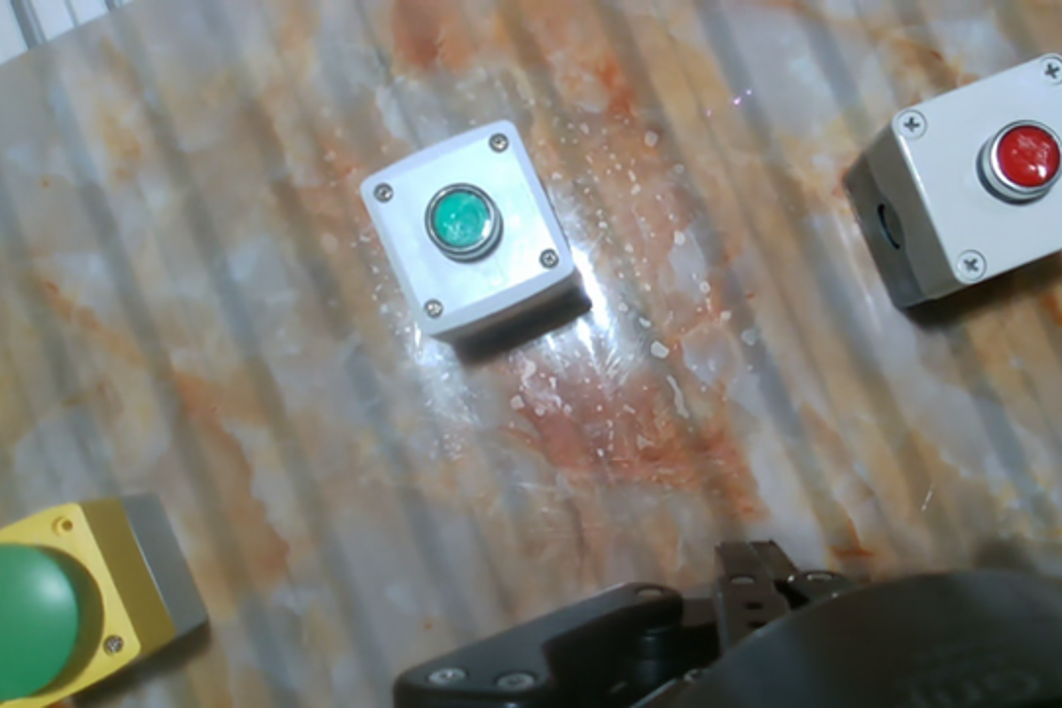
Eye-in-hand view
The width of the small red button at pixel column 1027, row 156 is 0.9 in.
